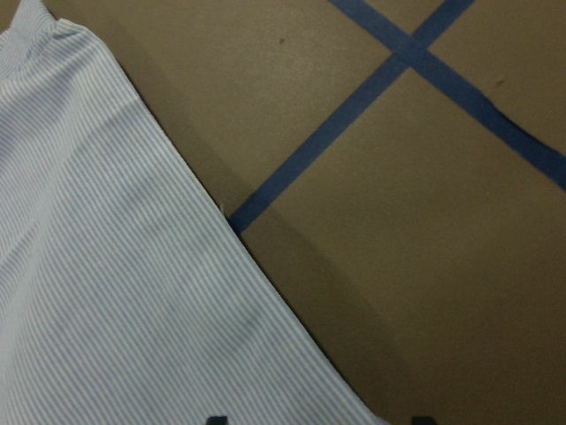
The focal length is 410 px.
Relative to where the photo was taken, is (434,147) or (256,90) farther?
(256,90)

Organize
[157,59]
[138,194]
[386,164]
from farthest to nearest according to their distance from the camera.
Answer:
[157,59] > [138,194] > [386,164]

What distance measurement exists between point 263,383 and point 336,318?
0.04 meters

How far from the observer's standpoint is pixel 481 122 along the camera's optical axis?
165mm

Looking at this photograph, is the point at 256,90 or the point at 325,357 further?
the point at 256,90

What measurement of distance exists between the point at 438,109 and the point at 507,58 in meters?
0.03

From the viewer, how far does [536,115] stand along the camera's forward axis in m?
0.16

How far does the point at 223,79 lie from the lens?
210mm

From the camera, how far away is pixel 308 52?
0.20 metres

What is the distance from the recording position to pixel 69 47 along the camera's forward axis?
232mm

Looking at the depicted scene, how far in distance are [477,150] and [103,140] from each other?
0.584 feet

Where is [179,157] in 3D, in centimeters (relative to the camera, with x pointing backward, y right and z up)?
(-20.2, -5.2, 2.7)

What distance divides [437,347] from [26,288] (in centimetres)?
20.3

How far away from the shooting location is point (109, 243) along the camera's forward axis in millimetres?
200

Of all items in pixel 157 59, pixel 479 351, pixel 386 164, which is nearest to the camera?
pixel 479 351

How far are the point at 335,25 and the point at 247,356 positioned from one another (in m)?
0.16

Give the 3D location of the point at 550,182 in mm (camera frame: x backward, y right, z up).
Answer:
(-154, 100, 11)

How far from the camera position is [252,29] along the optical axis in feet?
0.69

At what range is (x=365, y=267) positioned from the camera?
17.0cm

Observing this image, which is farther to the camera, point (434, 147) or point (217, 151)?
point (217, 151)

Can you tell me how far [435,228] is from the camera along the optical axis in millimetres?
164

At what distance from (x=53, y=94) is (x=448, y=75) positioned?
0.21 metres

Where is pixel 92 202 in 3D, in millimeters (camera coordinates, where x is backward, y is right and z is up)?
(-207, -97, 4)
